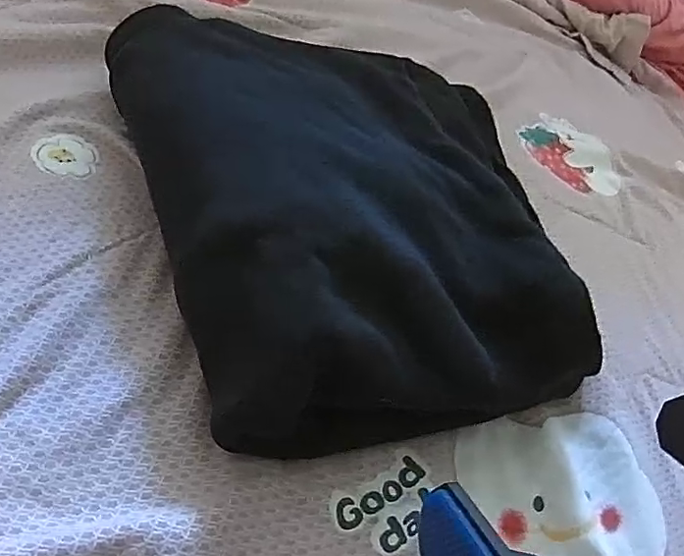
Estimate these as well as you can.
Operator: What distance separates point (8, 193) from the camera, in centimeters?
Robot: 24.4cm.
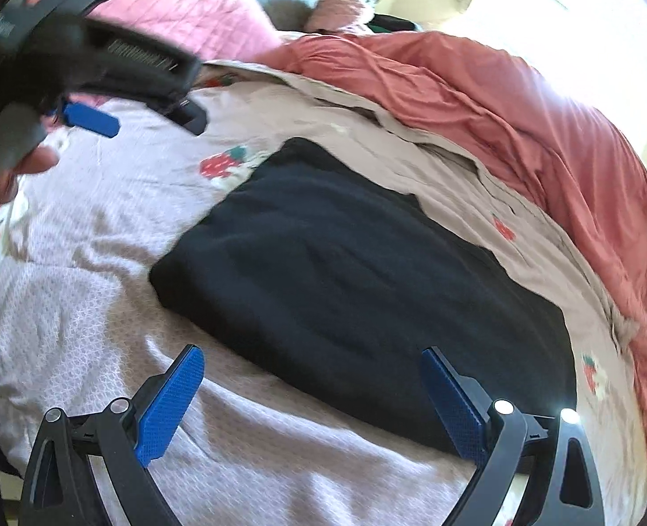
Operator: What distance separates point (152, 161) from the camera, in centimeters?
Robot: 23.6cm.
